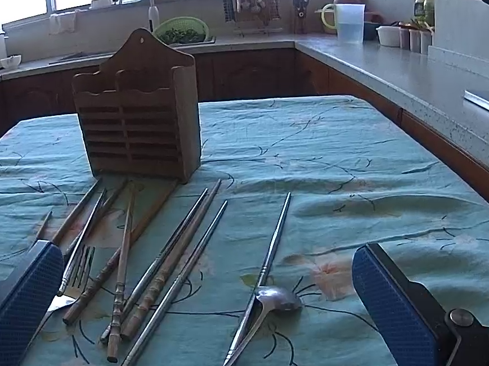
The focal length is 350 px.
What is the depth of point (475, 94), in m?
0.43
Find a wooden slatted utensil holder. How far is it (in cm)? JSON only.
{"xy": [137, 109], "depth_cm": 39.8}
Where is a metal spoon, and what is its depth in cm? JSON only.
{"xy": [275, 299], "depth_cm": 22.1}
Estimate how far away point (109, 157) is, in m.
0.44
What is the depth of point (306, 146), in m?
0.48
